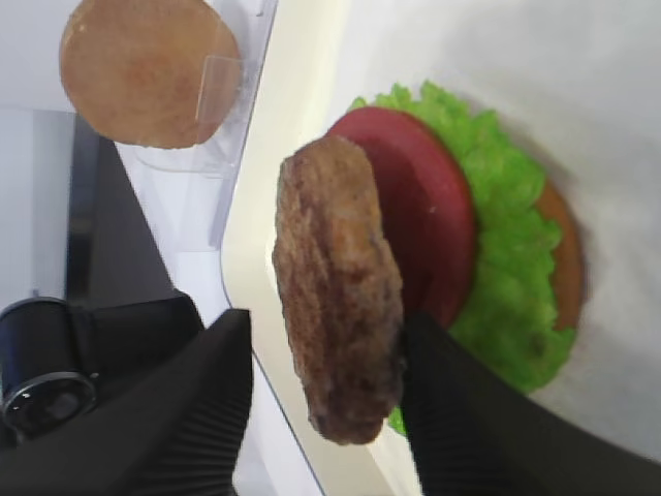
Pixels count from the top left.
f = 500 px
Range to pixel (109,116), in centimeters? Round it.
29 cm
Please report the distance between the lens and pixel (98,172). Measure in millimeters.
790 mm
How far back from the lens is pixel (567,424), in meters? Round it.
0.07 m
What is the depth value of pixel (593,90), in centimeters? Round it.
13 cm
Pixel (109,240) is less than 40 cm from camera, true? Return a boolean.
false
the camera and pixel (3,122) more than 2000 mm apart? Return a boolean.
false
